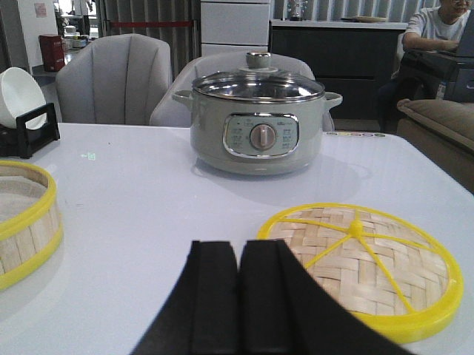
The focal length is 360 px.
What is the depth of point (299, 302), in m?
0.081
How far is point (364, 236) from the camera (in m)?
0.403
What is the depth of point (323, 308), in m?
0.079
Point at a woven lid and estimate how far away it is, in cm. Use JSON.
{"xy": [370, 270], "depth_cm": 36.1}
